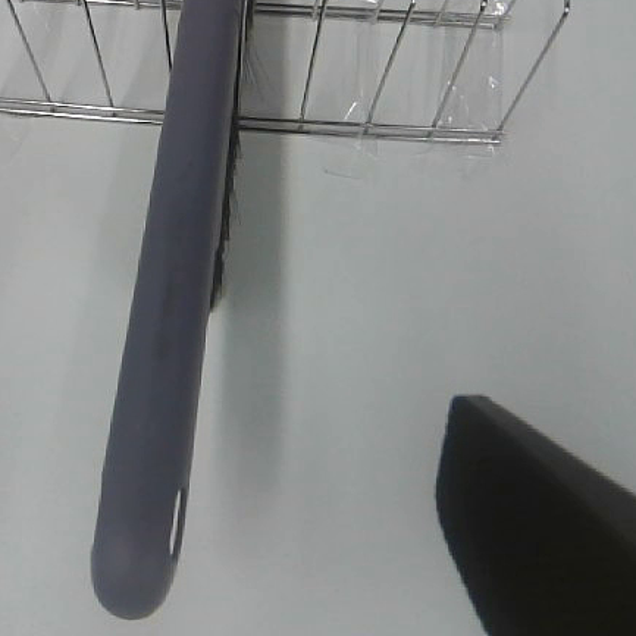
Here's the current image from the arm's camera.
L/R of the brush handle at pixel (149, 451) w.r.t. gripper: left
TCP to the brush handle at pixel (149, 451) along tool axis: 9.5 centimeters
